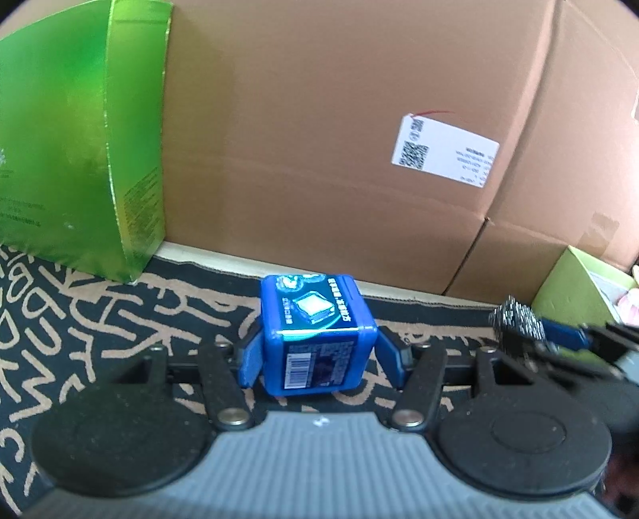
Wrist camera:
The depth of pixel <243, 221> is 0.24 metres.
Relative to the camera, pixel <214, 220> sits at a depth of 0.25 metres.
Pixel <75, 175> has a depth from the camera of 0.14 metres.
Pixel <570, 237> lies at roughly 0.23 metres from the camera.
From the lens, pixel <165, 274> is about 0.23 metres away.
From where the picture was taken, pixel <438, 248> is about 0.25 metres away.
